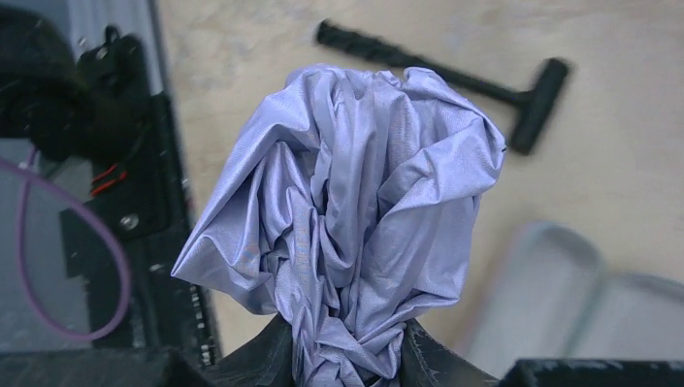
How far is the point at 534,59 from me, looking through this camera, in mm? The camera is 324 mm from the point at 534,59.
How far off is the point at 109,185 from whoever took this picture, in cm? Depth: 40.0 cm.
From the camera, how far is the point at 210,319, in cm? About 36.3 cm from the camera.
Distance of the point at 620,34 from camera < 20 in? yes
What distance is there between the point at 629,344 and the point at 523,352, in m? approx 0.070 m
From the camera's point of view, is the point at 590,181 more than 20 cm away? yes
